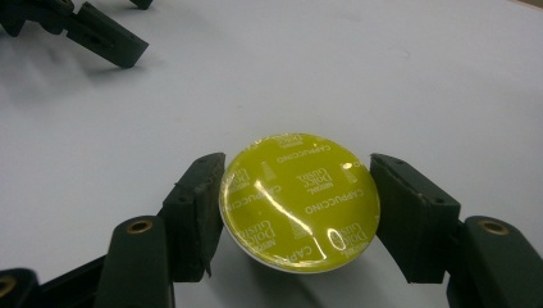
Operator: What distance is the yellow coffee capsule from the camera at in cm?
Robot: 7.6cm
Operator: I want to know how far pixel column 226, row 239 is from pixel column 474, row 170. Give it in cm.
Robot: 13.6cm
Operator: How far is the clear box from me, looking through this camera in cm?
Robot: not in this picture
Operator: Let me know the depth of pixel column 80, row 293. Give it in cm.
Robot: 6.1cm
